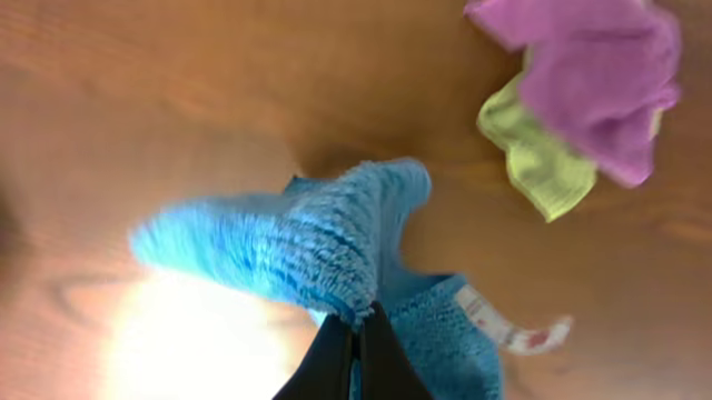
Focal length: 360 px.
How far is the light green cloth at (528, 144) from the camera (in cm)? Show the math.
Actual span: about 14.0 cm
Endpoints: (489, 97), (577, 202)
Span in the image = sqrt((577 - 489)^2 + (202 - 97)^2) = 137 px
Distance from the camera = focal length * actual span / span in the image = 360 * 14.0 / 137 = 36.8 cm
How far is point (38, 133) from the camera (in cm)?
38.8
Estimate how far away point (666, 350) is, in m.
0.393
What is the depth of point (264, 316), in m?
0.386
